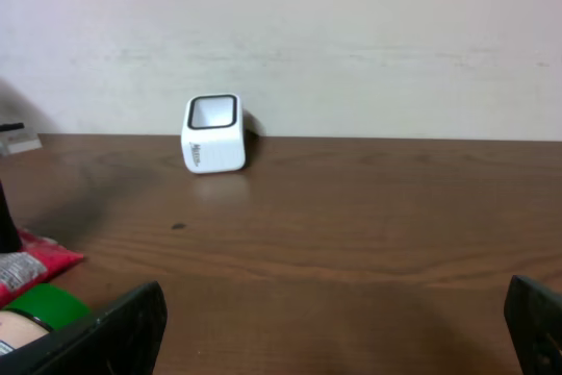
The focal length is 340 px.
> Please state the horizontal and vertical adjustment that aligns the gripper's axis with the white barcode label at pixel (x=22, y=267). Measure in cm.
The sideways and vertical offset from the gripper's axis to the white barcode label at pixel (x=22, y=267) is 28.0 centimeters left and 12.2 centimeters down.
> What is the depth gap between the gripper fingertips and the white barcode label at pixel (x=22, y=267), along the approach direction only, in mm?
The remaining forward travel before the fingers are even with the white barcode label at pixel (x=22, y=267) is 172 millimeters.
